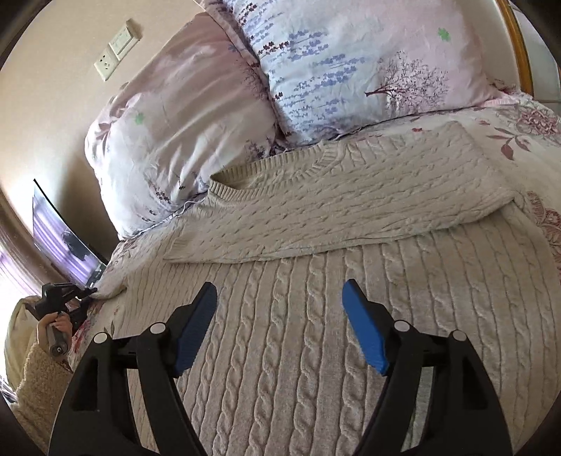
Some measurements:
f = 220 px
> Depth of pixel (x=441, y=318) from the viewer?
Options: 0.094m | 0.049m | 0.341m | 0.179m
0.094m
> How much distance separates the camera from the sweater near (x=316, y=316)?
Options: 0.256m | 0.135m
0.135m
> depth from camera for pixel (x=333, y=267)
Options: 0.070m | 0.154m
0.154m
> Depth of pixel (x=330, y=380) from the viewer?
Options: 0.102m | 0.058m | 0.179m
0.102m
